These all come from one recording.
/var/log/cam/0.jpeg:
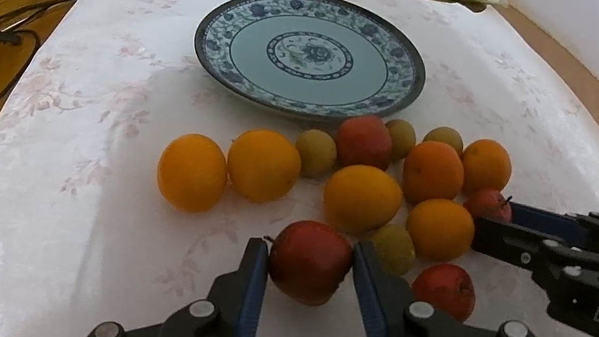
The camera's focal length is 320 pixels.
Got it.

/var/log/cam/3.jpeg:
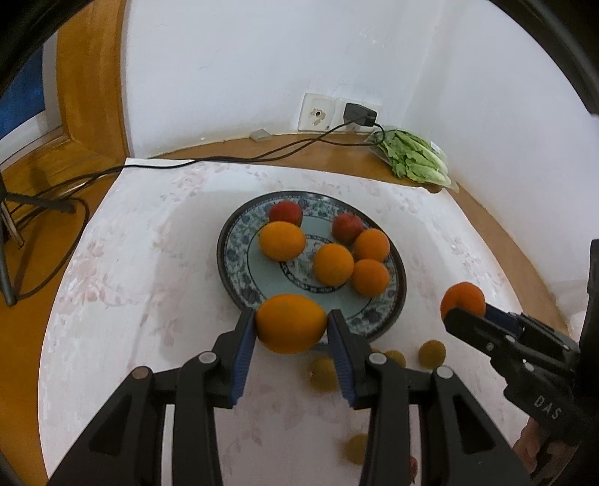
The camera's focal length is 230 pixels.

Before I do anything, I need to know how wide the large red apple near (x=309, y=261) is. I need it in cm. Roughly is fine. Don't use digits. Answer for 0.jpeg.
three centimetres

